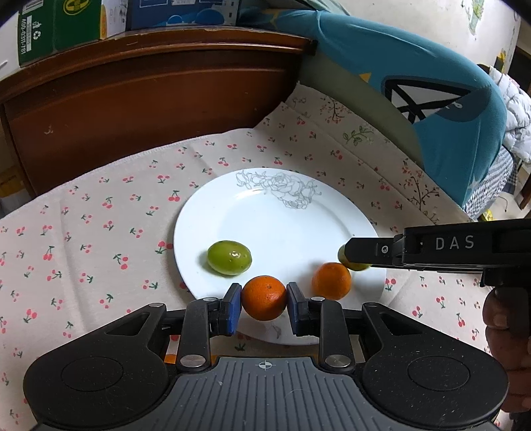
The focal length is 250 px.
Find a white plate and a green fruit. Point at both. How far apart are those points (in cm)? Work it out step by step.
White plate: pixel (282, 232), depth ~ 24.3 cm
Green fruit: pixel (229, 257), depth ~ 18.8 cm
Difference across the image ~ 4.8 cm
Depth difference = 24.3 - 18.8 = 5.5 cm
Total distance = sqrt(difference across the image**2 + depth difference**2) = sqrt(4.8**2 + 5.5**2) = 7.3 cm
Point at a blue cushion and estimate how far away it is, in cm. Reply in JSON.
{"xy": [431, 100], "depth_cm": 20.1}
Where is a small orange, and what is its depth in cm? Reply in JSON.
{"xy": [331, 281], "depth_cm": 18.6}
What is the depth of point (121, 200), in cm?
23.6
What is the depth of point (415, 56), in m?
0.194
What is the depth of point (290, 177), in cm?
29.2
